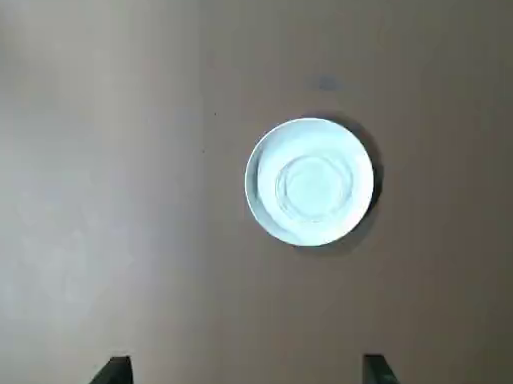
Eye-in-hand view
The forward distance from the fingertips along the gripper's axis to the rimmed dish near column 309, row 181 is 16.9 inches.
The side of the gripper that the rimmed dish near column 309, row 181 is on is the right.
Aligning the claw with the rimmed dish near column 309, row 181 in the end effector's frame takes 2.4 inches to the right and 2.5 inches up.
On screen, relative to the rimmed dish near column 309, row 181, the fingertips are lower.
